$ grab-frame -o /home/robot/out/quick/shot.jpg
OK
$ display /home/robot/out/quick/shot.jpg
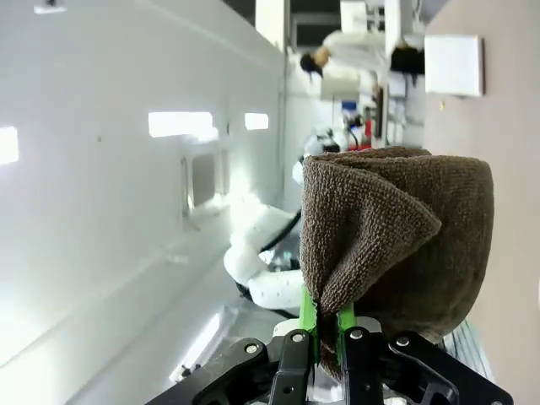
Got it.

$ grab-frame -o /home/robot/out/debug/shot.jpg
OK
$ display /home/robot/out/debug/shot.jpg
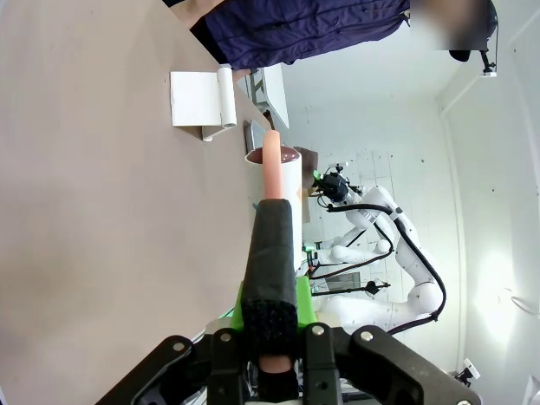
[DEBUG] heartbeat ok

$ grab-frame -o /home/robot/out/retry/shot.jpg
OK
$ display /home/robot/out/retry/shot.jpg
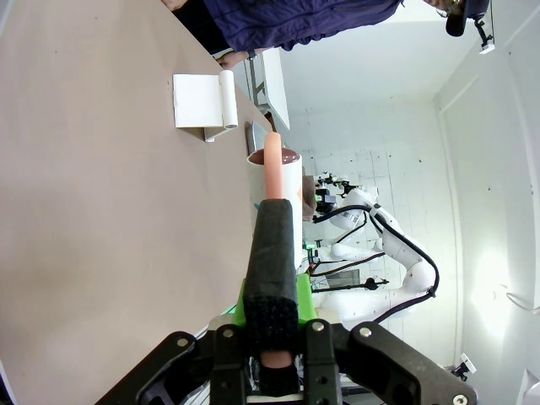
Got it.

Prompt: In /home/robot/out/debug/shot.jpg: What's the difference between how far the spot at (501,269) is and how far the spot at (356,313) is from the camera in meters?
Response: 1.24m

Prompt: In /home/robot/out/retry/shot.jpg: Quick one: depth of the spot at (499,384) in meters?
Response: 2.02m

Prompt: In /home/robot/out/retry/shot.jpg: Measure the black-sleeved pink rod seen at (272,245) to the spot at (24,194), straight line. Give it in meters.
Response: 0.24m

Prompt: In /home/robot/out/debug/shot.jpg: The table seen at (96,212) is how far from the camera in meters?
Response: 0.31m

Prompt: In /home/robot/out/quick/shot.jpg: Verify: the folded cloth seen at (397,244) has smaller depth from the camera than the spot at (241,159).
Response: Yes

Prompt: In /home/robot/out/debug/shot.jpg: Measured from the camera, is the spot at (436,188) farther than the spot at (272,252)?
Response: Yes

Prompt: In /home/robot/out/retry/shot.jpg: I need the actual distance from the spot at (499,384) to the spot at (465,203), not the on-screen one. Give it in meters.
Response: 2.04m

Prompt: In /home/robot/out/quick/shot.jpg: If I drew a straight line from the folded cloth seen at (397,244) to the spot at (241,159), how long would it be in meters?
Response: 4.15m

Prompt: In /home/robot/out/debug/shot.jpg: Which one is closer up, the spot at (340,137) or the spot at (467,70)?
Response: The spot at (467,70)

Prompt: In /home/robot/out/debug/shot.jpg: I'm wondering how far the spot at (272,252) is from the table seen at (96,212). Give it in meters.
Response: 0.27m

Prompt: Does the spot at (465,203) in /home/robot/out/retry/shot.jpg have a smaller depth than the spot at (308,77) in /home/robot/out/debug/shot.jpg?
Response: Yes

